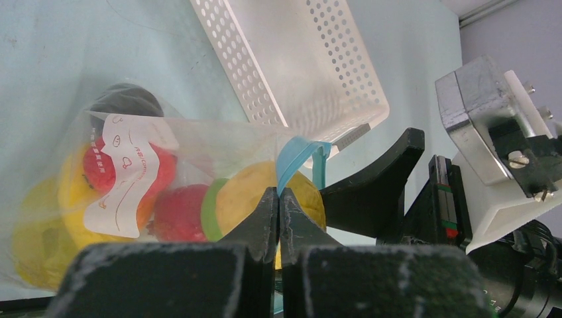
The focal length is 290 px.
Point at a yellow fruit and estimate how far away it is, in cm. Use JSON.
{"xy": [44, 246], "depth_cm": 23.1}
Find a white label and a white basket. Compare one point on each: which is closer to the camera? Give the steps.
White label: at (129, 130), depth ≈ 23.1 cm
White basket: at (287, 42), depth ≈ 46.2 cm
Depths: 23.1 < 46.2
Closer to the camera: white label
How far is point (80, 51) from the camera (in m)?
0.300
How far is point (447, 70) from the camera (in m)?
0.774
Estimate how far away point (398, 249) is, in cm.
3.5
